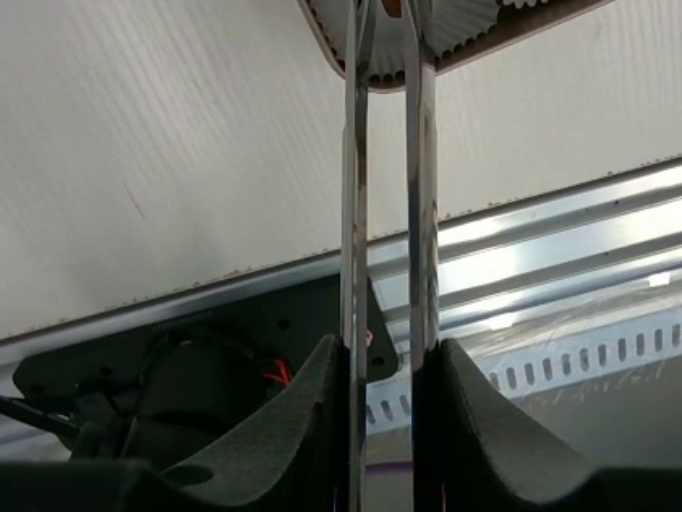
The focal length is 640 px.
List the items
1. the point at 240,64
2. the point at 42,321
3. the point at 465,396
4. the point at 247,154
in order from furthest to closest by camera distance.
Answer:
1. the point at 42,321
2. the point at 247,154
3. the point at 240,64
4. the point at 465,396

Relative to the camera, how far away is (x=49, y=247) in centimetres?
32.3

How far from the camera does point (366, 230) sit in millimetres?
318

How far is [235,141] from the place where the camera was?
29.5 centimetres

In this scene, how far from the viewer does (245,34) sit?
0.886 ft

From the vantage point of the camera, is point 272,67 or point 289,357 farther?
point 289,357

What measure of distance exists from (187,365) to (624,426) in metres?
0.276

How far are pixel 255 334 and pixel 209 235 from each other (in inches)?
2.39

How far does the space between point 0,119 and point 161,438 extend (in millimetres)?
156

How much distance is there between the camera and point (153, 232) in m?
0.319

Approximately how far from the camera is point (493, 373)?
1.208ft

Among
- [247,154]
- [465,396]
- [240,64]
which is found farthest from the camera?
[247,154]

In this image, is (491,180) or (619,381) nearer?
(491,180)

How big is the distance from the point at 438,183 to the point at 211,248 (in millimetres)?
117

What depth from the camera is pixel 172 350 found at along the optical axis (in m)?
0.333

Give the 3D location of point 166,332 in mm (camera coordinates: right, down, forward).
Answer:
(-91, 41, 343)

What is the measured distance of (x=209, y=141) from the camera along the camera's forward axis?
29.5 centimetres

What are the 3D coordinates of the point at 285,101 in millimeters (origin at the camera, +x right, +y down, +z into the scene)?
(-24, -68, 285)

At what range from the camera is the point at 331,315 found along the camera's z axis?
0.340m

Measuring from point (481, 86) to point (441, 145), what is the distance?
0.104 ft

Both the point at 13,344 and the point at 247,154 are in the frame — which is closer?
the point at 247,154

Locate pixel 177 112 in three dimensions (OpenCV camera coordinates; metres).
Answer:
(-0.071, -0.062, 0.287)

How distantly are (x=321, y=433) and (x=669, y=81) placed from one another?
10.33 inches
